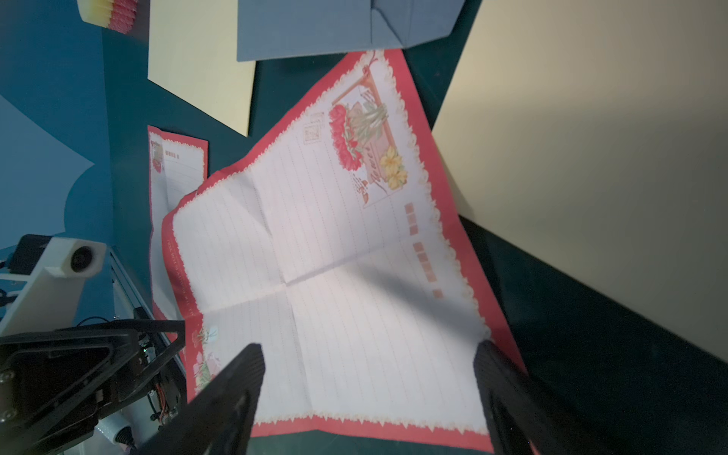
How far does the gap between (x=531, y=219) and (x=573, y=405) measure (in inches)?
2.25

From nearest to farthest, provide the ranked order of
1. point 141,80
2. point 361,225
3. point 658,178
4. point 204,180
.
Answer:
1. point 658,178
2. point 361,225
3. point 204,180
4. point 141,80

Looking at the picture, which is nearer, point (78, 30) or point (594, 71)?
point (594, 71)

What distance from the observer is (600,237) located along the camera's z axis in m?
0.074

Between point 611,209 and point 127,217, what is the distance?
55.9cm

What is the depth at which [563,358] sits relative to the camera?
82mm

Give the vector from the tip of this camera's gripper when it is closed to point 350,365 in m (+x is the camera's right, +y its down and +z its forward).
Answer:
(-0.008, 0.025, 0.042)

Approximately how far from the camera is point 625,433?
2.96 inches

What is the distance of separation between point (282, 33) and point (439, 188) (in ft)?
0.364

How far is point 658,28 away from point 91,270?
36.1cm

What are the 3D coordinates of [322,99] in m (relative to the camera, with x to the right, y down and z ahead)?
(-0.022, -0.056, 0.132)

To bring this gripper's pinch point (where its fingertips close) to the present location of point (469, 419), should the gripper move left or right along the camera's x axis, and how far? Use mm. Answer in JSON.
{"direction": "right", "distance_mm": 41}

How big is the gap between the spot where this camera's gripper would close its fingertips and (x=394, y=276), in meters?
0.035

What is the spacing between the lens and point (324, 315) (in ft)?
0.477

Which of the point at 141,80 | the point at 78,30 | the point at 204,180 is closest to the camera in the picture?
the point at 204,180

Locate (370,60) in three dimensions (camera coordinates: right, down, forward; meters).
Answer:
(0.003, -0.064, 0.114)

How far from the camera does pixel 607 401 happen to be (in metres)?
0.077

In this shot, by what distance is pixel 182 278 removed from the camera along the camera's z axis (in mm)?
261

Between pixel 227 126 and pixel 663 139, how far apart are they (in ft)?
0.737

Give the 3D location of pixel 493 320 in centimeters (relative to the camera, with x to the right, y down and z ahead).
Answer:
(4.8, 3.6, 9.3)

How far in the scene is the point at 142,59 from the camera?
29.5 cm

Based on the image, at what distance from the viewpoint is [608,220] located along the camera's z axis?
0.239ft

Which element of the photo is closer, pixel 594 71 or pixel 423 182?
pixel 594 71

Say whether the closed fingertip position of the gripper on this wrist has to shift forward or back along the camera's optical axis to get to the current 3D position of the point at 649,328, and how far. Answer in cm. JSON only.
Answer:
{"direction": "back", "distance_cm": 2.5}

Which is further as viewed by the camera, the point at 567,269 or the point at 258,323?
the point at 258,323

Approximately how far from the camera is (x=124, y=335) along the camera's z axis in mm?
223

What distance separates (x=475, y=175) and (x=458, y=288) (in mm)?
41
